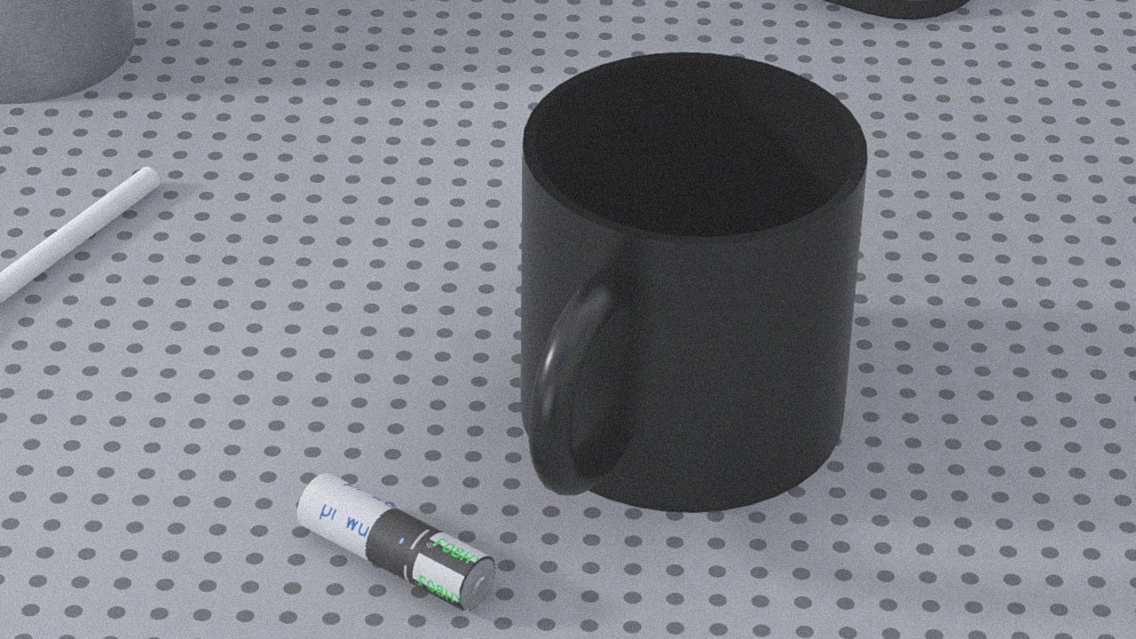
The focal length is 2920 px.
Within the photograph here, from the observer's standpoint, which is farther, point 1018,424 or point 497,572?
point 1018,424

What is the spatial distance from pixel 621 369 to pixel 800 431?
51 millimetres

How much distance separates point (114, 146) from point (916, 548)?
274 mm

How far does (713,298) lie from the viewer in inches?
26.66

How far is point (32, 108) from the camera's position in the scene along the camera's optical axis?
2.809 ft

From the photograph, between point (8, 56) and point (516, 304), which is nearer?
point (516, 304)

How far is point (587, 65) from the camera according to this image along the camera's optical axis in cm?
88.0

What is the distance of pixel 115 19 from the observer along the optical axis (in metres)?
0.865

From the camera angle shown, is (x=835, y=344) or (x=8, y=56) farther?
(x=8, y=56)

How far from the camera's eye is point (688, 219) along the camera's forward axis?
761 mm

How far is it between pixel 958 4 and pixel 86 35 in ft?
0.876

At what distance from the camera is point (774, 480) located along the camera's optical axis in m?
0.718

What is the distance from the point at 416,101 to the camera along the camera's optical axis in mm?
862

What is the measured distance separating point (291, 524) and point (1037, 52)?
1.003ft

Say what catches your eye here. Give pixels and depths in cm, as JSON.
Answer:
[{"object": "mug", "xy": [687, 317], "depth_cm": 68.0}]

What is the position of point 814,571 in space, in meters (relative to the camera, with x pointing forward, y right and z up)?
(0.700, 0.059, -0.060)

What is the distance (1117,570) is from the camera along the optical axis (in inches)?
27.65

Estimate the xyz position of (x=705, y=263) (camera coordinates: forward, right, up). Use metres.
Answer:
(0.671, 0.032, 0.013)
